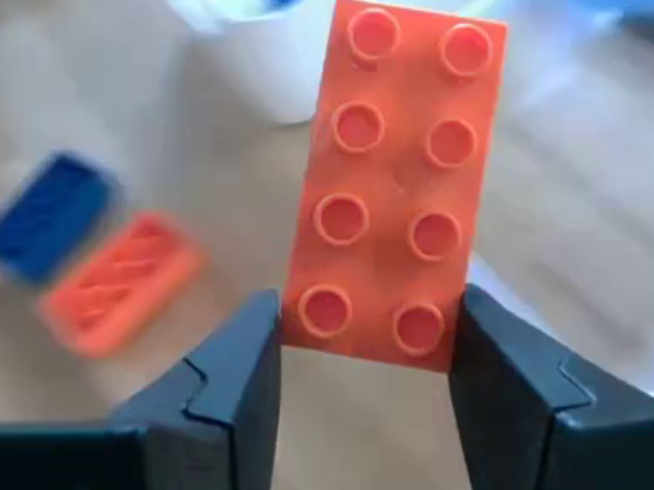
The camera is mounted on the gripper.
[INFO] the orange block at pixel x=415, y=60–the blue block at pixel x=43, y=224 distance: 22.7 centimeters
[INFO] true length of the orange block at pixel x=415, y=60: 6.3 centimeters
[INFO] width of the blue block at pixel x=43, y=224 in scene: 3.9 centimeters
[INFO] the orange block at pixel x=415, y=60 span across: 3.1 centimeters
[INFO] depth reading for the blue block at pixel x=43, y=224: 26.9 centimeters
[INFO] range to the orange block at pixel x=415, y=60: 10.0 centimeters
